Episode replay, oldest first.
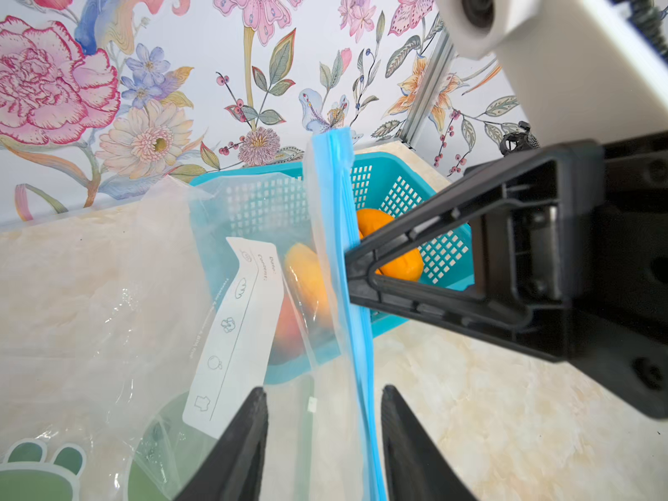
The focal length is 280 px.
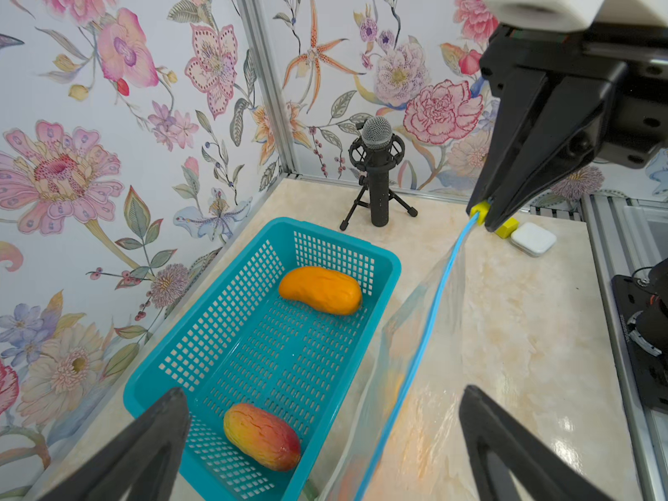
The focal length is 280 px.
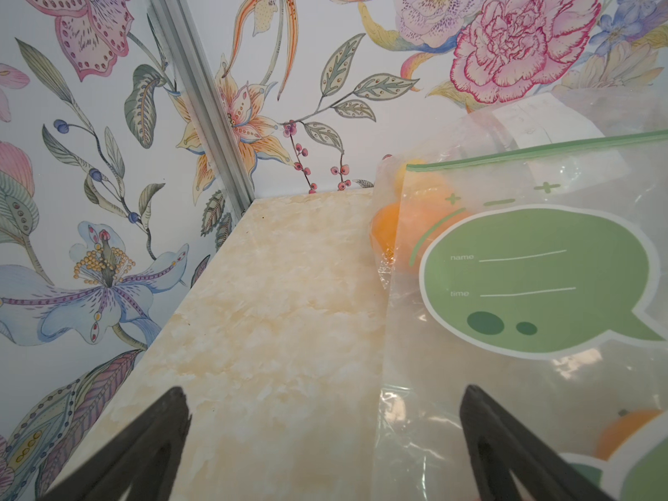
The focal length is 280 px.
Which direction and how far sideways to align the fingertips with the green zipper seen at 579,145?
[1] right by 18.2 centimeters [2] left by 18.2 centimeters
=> 1
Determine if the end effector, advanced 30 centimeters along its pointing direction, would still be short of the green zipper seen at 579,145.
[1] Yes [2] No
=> 2
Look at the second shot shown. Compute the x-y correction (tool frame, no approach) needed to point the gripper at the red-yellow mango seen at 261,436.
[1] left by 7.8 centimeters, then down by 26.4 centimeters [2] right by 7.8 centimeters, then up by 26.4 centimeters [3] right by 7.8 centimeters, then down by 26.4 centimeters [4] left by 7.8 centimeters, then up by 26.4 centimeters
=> 1
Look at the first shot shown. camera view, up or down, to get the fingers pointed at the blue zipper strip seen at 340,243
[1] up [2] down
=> 1
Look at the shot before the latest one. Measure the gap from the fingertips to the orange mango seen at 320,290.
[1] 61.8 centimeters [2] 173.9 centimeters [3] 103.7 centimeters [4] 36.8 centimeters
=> 4
